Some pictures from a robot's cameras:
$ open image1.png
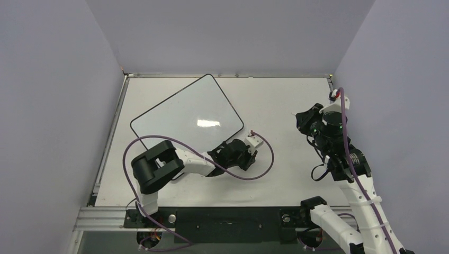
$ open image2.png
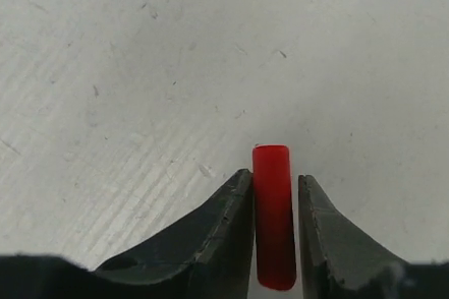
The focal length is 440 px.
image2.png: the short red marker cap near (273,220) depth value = 5 inches
